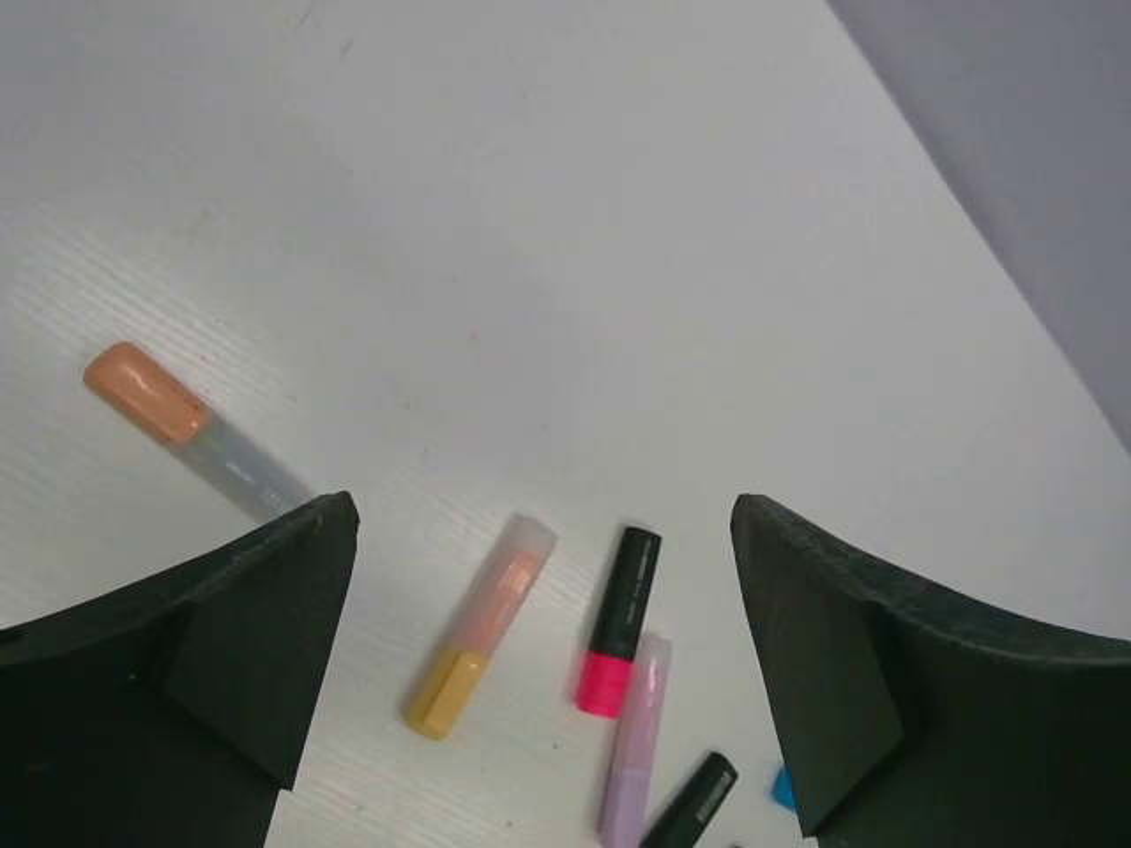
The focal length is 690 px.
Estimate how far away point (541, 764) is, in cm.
37.3
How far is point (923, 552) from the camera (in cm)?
53.5
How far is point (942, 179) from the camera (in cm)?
55.6
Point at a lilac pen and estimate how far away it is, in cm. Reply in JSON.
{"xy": [630, 776], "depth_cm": 38.4}
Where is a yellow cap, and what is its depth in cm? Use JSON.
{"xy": [446, 689], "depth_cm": 33.3}
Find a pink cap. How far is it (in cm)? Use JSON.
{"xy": [607, 675], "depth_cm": 37.7}
